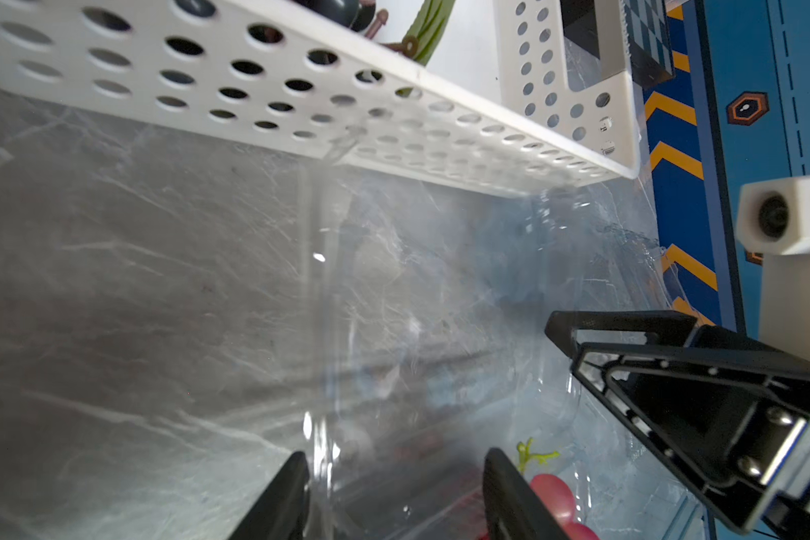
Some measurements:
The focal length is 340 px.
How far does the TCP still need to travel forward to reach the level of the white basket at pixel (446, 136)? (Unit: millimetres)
roughly 84 millimetres

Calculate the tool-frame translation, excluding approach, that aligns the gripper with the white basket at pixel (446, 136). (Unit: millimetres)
right by 19 millimetres, up by 72 millimetres

